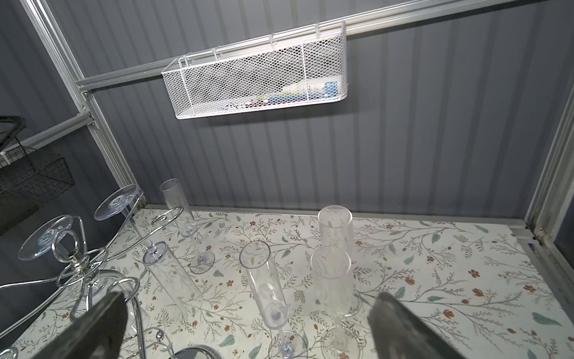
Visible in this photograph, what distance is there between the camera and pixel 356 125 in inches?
24.88

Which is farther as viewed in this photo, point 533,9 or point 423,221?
point 423,221

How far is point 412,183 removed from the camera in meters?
0.688

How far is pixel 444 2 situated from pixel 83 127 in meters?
1.008

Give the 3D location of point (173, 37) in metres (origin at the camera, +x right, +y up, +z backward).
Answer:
(-0.292, 0.342, -0.589)

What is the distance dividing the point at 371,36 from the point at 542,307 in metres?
0.534

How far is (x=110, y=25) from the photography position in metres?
0.599

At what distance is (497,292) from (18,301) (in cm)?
110.9

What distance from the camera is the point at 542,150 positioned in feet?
1.940

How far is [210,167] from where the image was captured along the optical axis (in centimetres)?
80.3

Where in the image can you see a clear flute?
(264,294)

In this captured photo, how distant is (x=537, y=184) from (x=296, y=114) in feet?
1.754

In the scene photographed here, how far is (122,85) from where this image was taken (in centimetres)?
69.3

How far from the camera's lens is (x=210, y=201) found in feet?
2.928

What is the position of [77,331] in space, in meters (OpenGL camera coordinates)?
(-0.058, -0.040, -0.064)

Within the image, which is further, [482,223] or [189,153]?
[189,153]

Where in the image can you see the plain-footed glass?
(119, 203)

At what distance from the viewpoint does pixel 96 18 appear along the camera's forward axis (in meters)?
0.595

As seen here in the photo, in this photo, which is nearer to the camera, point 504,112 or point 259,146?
point 504,112
